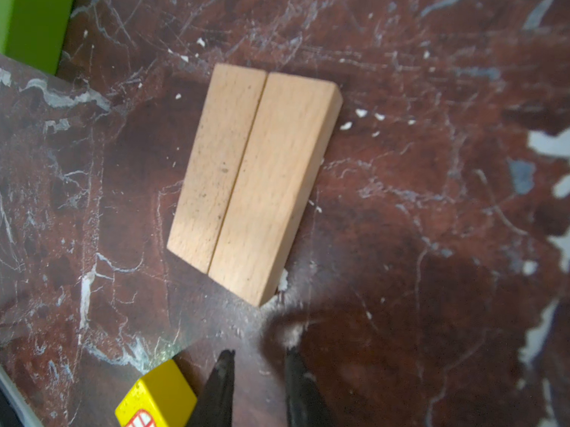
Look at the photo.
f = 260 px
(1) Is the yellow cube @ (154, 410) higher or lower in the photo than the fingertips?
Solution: The yellow cube @ (154, 410) is lower in the photo.
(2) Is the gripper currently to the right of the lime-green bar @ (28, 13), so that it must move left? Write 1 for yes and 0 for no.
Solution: 1
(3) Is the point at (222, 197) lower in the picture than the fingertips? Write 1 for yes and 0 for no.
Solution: 0.
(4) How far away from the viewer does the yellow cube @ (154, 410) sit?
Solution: 110 millimeters.
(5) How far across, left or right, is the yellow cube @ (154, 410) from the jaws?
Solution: Best guess: 43 millimeters left.
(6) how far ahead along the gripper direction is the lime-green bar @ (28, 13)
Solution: Around 136 millimeters forward.
